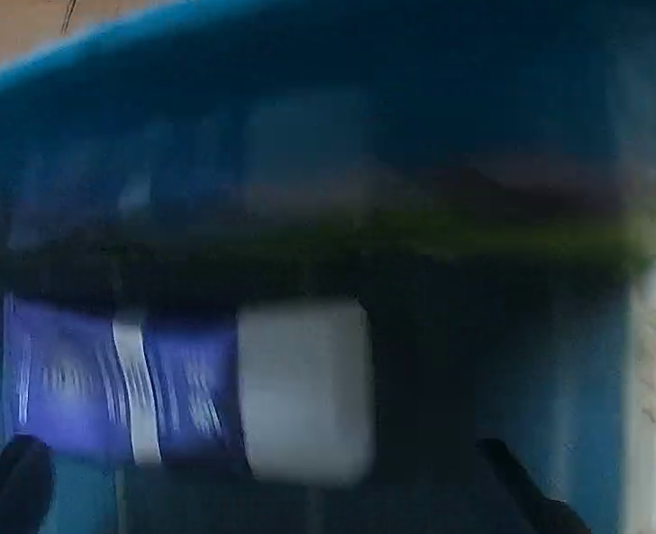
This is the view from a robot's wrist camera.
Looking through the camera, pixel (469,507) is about 0.125 m away.
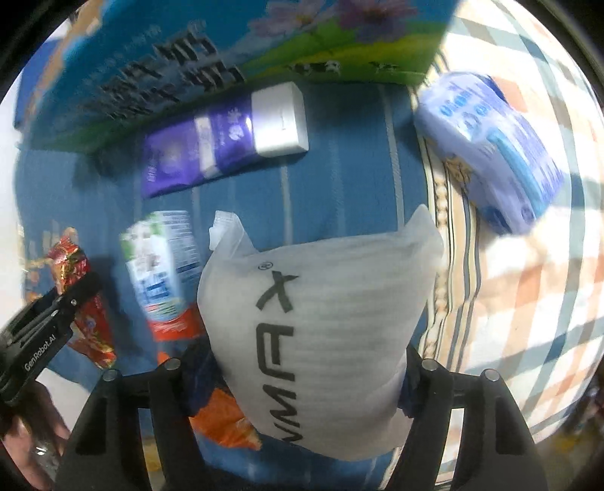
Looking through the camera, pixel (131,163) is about 0.173 m away.
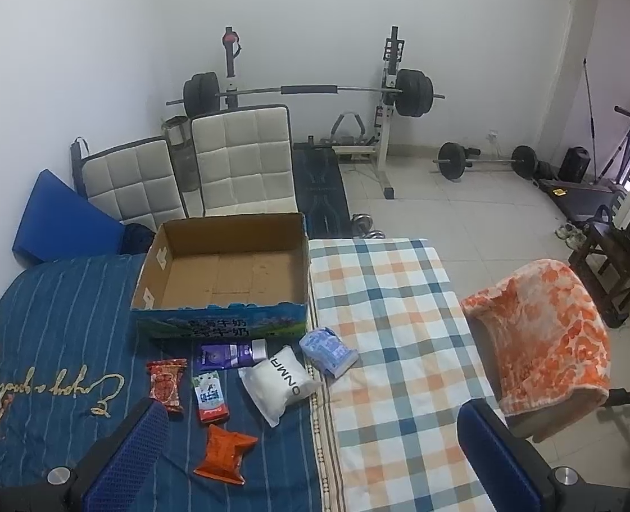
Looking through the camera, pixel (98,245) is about 1.030 m away.
